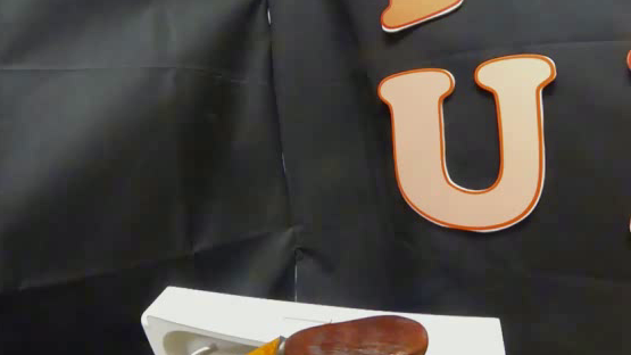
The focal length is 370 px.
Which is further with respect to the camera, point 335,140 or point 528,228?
point 335,140

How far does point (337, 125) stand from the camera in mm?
824

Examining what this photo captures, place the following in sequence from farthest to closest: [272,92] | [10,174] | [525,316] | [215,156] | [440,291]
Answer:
[272,92] > [215,156] > [440,291] > [525,316] > [10,174]

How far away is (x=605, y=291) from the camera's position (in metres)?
0.40

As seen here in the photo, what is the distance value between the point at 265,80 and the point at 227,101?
165 millimetres

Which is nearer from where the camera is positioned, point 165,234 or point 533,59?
point 533,59

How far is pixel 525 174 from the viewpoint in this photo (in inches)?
19.74

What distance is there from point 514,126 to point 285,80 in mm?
597

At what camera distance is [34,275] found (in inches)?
16.59

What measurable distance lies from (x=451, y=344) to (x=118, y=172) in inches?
23.47

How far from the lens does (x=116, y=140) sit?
1.903 feet

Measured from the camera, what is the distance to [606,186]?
15.84 inches

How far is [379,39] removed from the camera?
70.5 cm

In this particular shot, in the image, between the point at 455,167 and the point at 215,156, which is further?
the point at 215,156

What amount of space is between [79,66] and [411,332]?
0.70 meters

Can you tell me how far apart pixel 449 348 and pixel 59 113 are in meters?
0.64

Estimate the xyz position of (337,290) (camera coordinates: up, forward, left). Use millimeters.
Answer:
(-319, 867, -55)

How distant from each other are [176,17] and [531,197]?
0.85m

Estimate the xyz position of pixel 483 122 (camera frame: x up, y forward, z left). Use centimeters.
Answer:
(10.3, 55.1, -27.8)

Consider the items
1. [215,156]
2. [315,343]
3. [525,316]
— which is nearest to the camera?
[315,343]

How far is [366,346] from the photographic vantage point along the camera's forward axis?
2.87 inches

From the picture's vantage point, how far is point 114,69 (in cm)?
59.5

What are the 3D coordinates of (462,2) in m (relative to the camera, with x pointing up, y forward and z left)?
(0.352, 0.545, -0.264)
